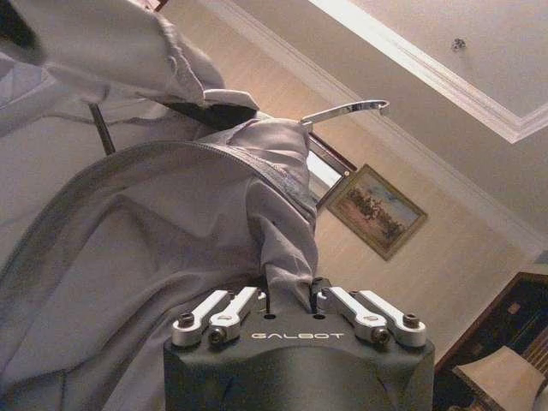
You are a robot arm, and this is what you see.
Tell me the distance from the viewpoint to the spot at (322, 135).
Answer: 3.65 m
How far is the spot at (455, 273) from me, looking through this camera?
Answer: 3.28 m
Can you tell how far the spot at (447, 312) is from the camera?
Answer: 3.25 m
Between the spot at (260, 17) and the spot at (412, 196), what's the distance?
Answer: 2.59 m
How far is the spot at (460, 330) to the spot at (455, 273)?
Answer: 0.55 m
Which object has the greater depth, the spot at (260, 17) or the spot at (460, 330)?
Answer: the spot at (260, 17)
